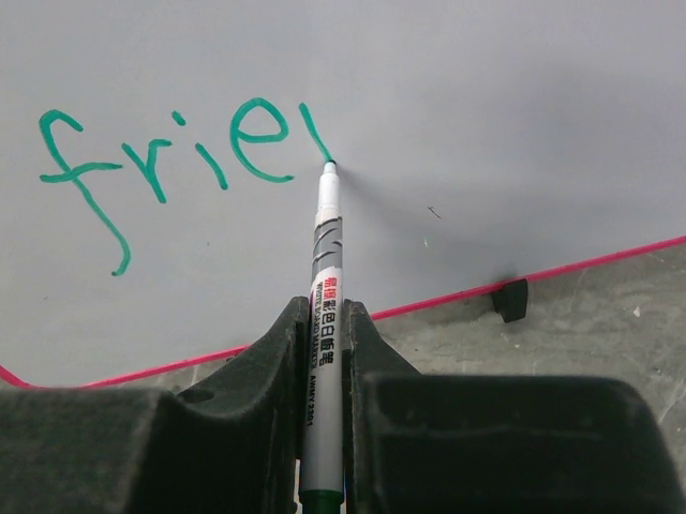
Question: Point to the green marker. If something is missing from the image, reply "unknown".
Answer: [328, 230]

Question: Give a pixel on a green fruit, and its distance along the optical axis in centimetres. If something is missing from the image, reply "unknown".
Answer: unknown

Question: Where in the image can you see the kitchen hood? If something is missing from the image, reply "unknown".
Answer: unknown

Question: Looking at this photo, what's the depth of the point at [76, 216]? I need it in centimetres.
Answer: Approx. 19.0 centimeters.

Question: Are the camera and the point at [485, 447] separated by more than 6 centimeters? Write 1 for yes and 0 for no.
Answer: 0

